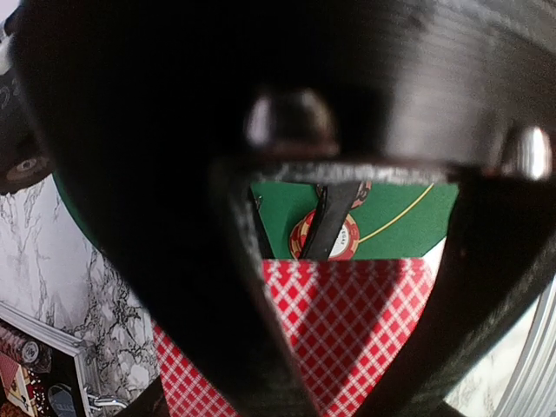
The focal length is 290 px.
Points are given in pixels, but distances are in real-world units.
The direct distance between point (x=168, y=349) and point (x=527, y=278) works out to 71mm.
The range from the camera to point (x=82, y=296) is 236mm.
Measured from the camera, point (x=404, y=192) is 211mm away.
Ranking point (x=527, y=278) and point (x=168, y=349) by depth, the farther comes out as point (x=168, y=349).
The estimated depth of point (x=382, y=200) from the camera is 213mm.
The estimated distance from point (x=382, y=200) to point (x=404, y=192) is 19mm.
